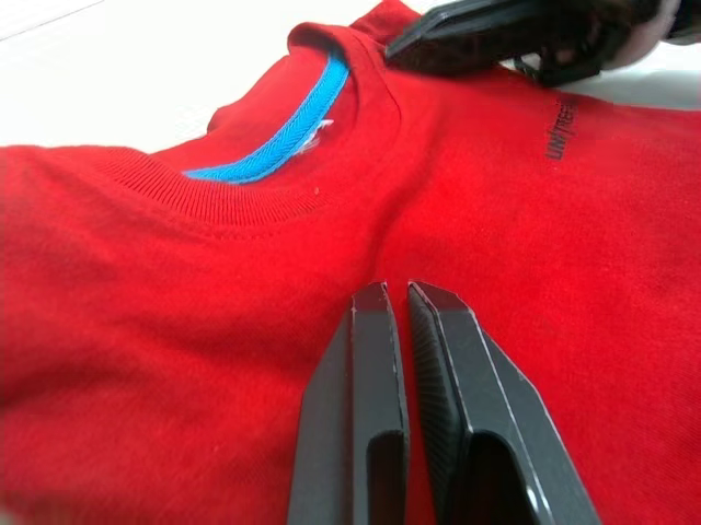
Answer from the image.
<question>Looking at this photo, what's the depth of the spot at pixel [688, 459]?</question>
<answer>about 82mm</answer>
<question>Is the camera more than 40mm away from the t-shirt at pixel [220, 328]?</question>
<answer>yep</answer>
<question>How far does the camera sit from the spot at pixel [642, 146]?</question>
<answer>about 146mm</answer>
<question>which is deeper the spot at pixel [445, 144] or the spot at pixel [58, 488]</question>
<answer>the spot at pixel [445, 144]</answer>
